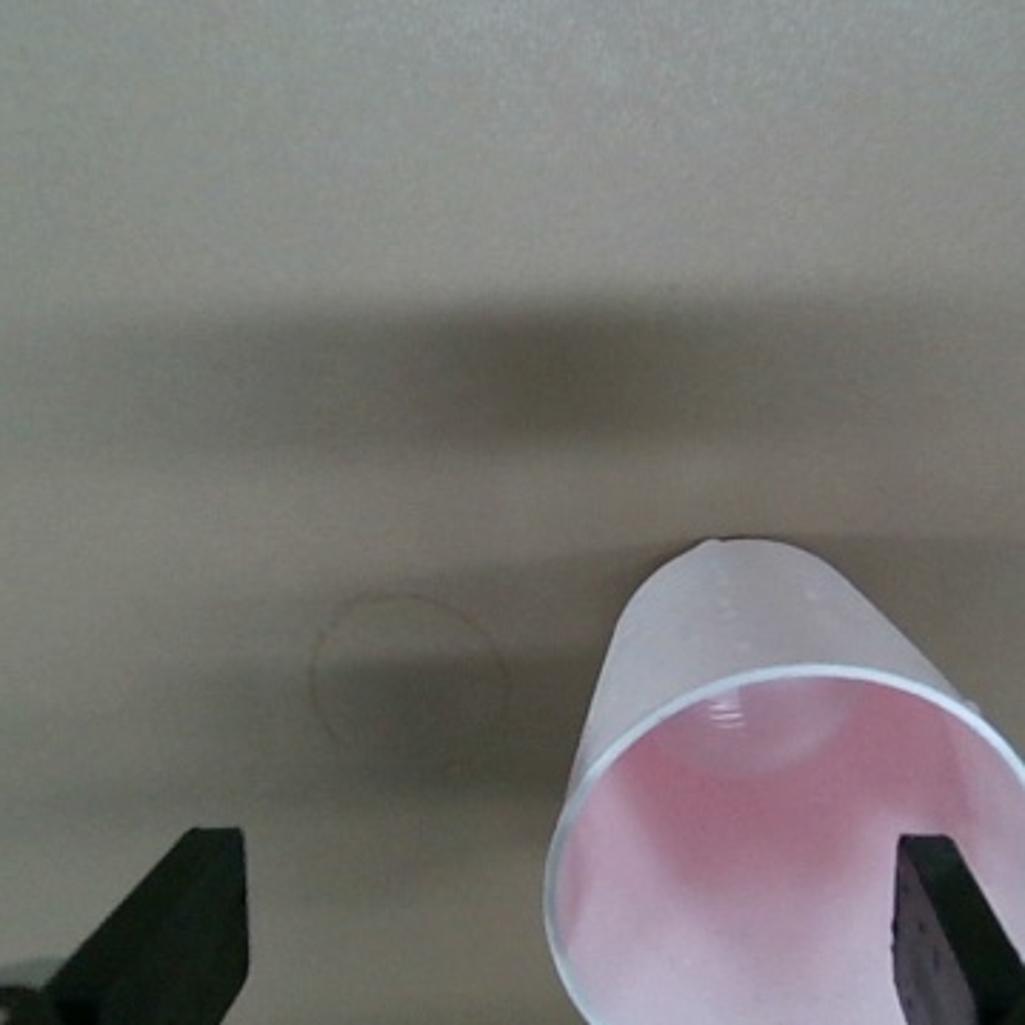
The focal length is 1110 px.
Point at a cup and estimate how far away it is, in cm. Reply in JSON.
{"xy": [772, 735], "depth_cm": 24.4}
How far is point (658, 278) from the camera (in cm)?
22.0
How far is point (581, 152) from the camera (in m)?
0.213
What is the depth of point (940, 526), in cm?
23.7
